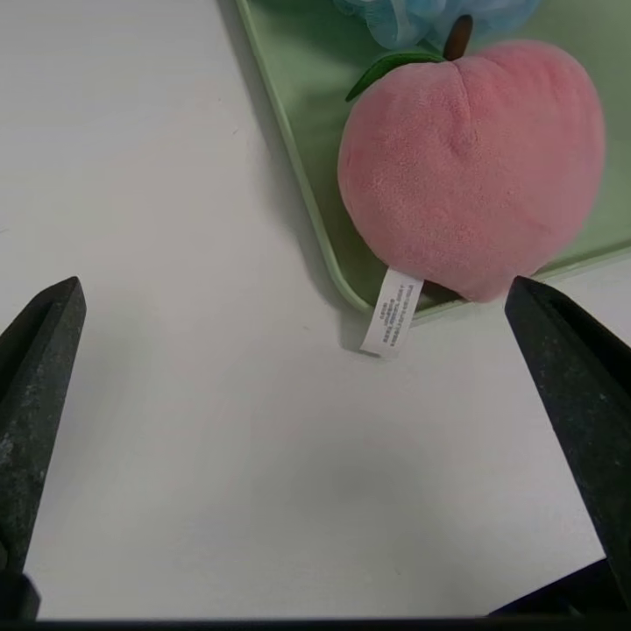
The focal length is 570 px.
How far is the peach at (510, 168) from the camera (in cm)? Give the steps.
Real size ≈ 11.0 cm
Opposite edges: (346, 206), (604, 147)
Apparent size = √((604 − 346)² + (206 − 147)²) = 265 px
Distance = focal length × real size ÷ apparent size = 570 × 11.0 ÷ 265 = 23.7 cm
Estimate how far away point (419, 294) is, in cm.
26.5
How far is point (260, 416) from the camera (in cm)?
26.4
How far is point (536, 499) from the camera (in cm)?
28.2
